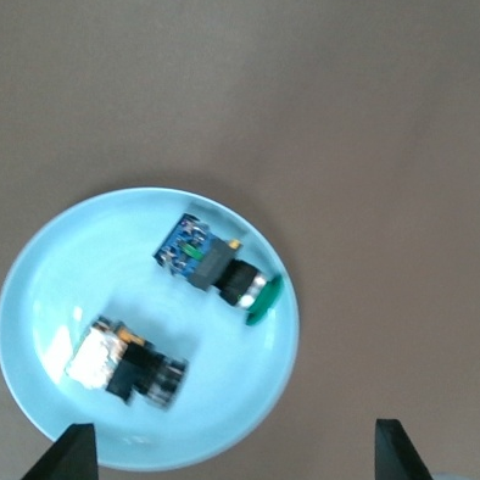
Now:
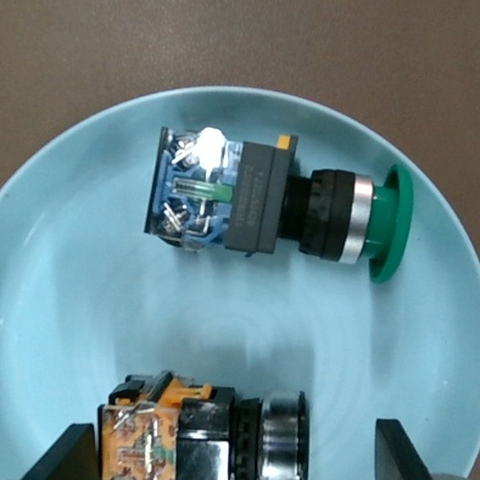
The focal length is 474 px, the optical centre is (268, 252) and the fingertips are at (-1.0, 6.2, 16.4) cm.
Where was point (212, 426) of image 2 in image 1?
[138, 359]
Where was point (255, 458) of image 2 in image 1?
[151, 382]
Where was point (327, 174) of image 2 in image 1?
[247, 267]
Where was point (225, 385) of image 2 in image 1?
[149, 341]
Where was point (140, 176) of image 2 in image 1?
[156, 217]
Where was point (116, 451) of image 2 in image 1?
[86, 351]
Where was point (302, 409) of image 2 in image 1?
[183, 368]
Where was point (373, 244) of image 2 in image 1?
[253, 307]
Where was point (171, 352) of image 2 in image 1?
[127, 312]
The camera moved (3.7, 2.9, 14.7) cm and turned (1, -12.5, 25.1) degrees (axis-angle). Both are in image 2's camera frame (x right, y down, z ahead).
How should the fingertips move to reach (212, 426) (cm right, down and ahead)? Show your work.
In image 1: (138, 359)
Lens distortion: small
Without the rotation = (138, 359) rotated by (-1, 12.5, -25.1) degrees = (299, 387)
Shift in x = 299 - 212 = 87 px
Pixels from centre = 299 - 268 = 31 px
Depth = (focal length × move right - pixels from centre × move ahead) / shift = (474 × 3.7 - 31 × 14.7) / 87 = (1753.8 - 455.7) / 87 = 1298.1 / 87 = 14.9 cm
Right of the camera = (x - centre x) × depth / focal length = (212 - 268) × 14.9 / 474 = -1.8 cm
Down from the camera = (y - centre y) × depth / focal length = (426 - 252) × 14.9 / 474 = 5.5 cm
From the fingertips = (right, down, depth) - fingertips = (-1.8, 5.5, 14.9) - (-1.0, 6.2, 16.4) = (-0.8, -0.7, -1.5) cm
Would the fingertips close on that exact spot? yes
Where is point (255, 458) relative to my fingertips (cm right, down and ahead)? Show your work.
In image 1: (151, 382)
Lens distortion: small
Without the rotation = (151, 382) rotated by (-1, 12.5, -25.1) degrees = (320, 403)
Shift in x = 320 - 255 = 65 px
Pixels from centre = 320 - 268 = 52 px
Depth = (focal length × move right - pixels from centre × move ahead) / shift = (474 × 3.7 - 52 × 14.7) / 65 = (1753.8 - 764.4) / 65 = 989.4 / 65 = 15.2 cm
Right of the camera = (x - centre x) × depth / focal length = (255 - 268) × 15.2 / 474 = -0.4 cm
Down from the camera = (y - centre y) × depth / focal length = (458 - 252) × 15.2 / 474 = 6.6 cm
From the fingertips = (right, down, depth) - fingertips = (-0.4, 6.6, 15.2) - (-1.0, 6.2, 16.4) = (0.6, 0.4, -1.2) cm
Would the fingertips close on that exact spot? yes
